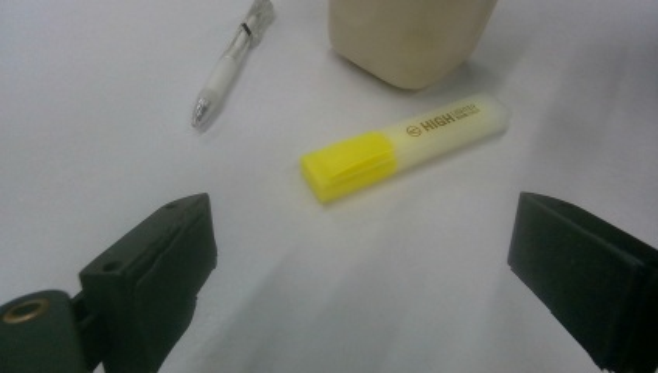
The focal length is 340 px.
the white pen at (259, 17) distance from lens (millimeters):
241
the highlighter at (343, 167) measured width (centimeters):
2.3
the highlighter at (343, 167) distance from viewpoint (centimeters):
15.1
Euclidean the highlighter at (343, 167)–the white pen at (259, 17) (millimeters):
155
